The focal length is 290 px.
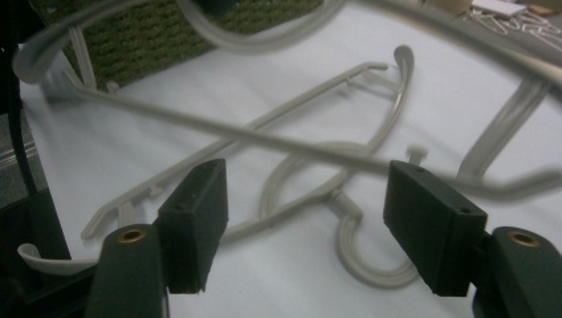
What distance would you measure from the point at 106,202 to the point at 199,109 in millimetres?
133

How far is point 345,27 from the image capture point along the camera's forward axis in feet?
1.428

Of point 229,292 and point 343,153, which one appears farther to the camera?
point 343,153

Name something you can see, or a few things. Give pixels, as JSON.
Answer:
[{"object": "hanger hook", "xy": [353, 259]}]

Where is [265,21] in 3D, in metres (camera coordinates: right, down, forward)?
(-0.022, -0.204, 0.427)

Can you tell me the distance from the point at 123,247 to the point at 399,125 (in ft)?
0.950

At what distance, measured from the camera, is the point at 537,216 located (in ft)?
0.752

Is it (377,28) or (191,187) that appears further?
(377,28)

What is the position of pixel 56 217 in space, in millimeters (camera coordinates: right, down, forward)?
(-187, 49, 239)

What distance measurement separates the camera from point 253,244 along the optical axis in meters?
0.220

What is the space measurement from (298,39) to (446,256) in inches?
15.30

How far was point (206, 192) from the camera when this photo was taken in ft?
0.262

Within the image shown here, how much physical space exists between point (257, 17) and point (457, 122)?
0.297 metres

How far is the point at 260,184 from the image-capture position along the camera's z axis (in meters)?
0.255

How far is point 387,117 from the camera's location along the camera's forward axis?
1.004ft

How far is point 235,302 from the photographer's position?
0.194m

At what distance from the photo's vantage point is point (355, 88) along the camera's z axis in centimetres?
34.0
